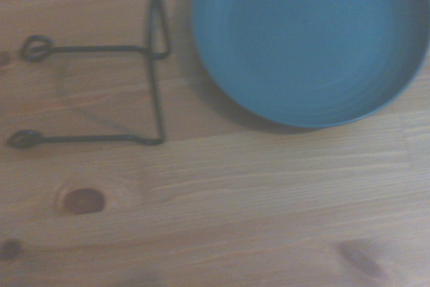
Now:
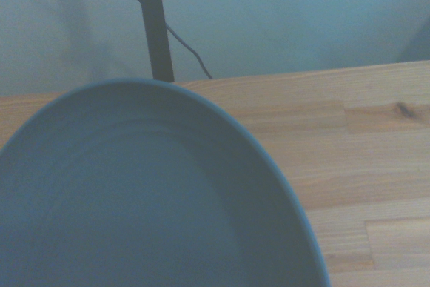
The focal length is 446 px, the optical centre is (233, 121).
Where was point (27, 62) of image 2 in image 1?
out of view
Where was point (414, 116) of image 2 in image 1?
out of view
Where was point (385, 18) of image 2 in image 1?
out of view
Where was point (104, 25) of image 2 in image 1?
out of view
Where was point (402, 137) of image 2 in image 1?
out of view
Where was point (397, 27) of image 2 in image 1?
out of view
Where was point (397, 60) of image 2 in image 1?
out of view
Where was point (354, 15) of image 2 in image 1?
out of view
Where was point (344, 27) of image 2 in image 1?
out of view
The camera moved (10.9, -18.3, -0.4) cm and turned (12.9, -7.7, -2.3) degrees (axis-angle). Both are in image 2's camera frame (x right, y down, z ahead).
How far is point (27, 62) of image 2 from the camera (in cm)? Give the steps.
In image 1: out of view, so can't triangulate
Depth ~ 95.3 cm
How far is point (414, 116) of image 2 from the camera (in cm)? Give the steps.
In image 1: out of view, so can't triangulate
Depth ~ 48.6 cm
